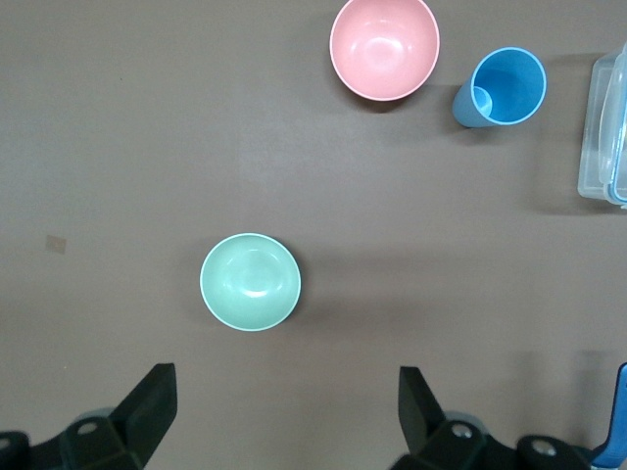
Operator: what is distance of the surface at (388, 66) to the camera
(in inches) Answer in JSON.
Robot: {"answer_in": 20.0}
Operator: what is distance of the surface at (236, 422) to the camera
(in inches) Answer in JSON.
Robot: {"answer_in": 23.3}
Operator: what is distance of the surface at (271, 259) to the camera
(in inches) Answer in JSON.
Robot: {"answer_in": 21.8}
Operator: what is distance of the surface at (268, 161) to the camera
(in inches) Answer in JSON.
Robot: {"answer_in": 21.4}
